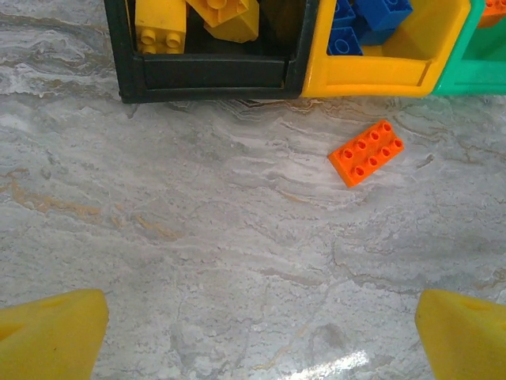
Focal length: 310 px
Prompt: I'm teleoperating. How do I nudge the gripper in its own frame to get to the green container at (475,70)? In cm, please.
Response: 18.1 to the right / 5.1 up / 21.0 forward

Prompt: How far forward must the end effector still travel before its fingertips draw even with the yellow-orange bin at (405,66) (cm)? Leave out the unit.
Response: 18.8

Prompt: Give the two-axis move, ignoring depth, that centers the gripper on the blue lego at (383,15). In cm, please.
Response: 9.5 to the right / 9.1 up

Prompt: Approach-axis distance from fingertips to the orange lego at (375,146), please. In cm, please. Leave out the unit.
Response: 17.6

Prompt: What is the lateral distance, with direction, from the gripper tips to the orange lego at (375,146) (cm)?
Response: 9.3 to the right

